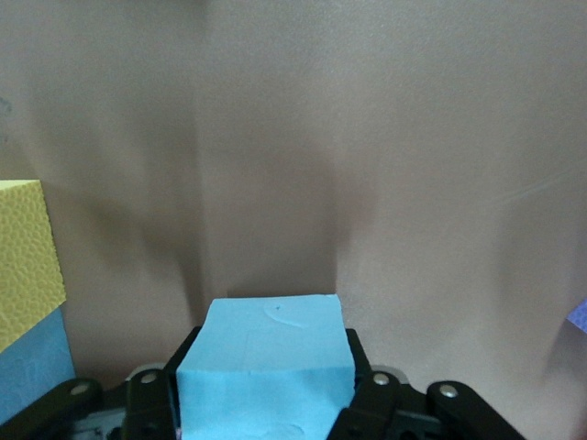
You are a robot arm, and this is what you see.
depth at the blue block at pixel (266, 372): 11.4 cm.
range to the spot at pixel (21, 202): 14.7 cm.
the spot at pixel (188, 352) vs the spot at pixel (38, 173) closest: The spot at pixel (188, 352).
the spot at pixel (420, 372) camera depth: 18.8 cm.
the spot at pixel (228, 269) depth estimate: 16.9 cm.
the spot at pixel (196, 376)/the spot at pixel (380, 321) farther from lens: The spot at pixel (380, 321).
